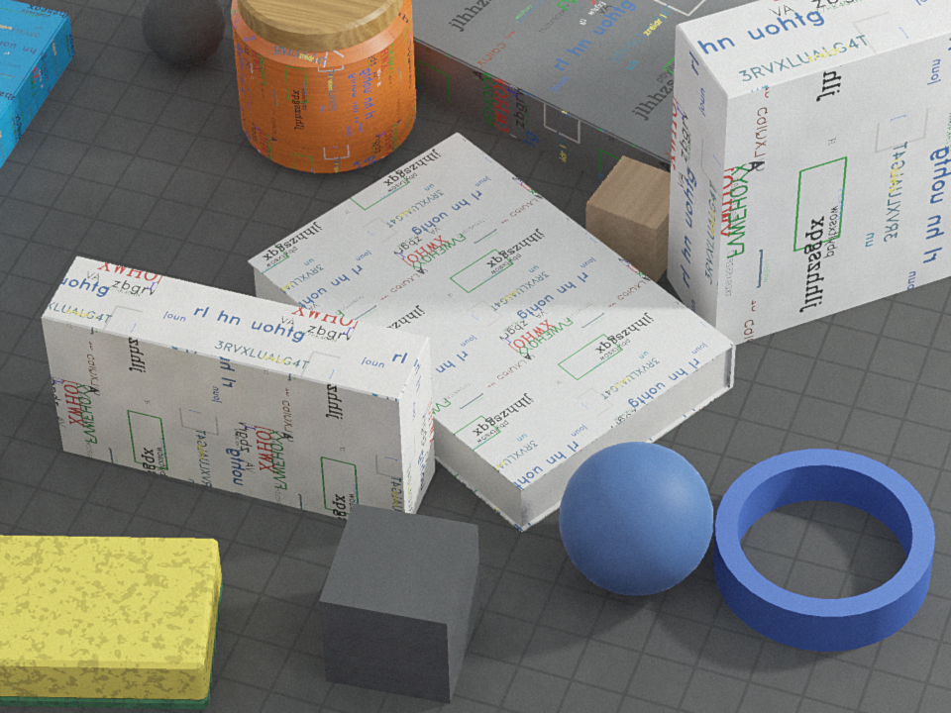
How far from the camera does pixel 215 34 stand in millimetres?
1628

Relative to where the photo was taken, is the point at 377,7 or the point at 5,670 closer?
the point at 5,670

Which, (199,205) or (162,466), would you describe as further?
(199,205)

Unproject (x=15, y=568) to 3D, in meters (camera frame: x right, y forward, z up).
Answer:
(-0.198, 1.383, -0.091)

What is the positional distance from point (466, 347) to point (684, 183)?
125mm

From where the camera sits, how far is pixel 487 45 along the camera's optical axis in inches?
63.21

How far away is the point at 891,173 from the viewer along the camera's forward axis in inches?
57.71

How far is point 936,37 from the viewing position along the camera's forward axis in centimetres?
141.4

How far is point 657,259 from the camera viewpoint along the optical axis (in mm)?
1526

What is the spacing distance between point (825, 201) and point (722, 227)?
0.170 feet

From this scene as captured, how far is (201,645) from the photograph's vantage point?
4.441 ft

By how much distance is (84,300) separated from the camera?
141.1cm

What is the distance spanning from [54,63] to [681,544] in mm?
463

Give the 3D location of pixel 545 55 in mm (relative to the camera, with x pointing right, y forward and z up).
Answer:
(35, 1599, 149)

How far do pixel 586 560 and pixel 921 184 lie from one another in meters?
0.252

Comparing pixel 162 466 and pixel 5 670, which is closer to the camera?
pixel 5 670

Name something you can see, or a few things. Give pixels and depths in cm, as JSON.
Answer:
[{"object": "ball", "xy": [636, 518], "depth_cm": 136.0}]

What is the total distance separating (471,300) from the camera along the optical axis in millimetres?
1490
